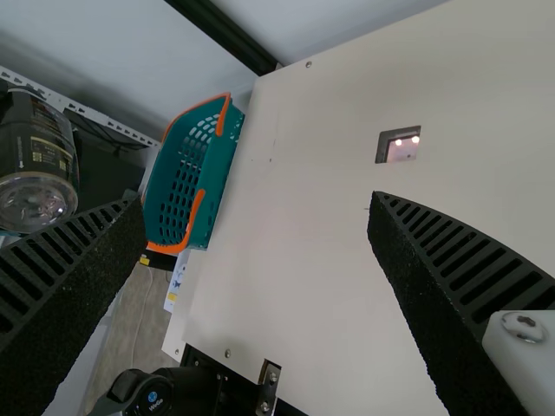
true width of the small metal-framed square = 0.059 meters
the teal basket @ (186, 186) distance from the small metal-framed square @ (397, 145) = 0.625 meters
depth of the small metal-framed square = 0.476 meters
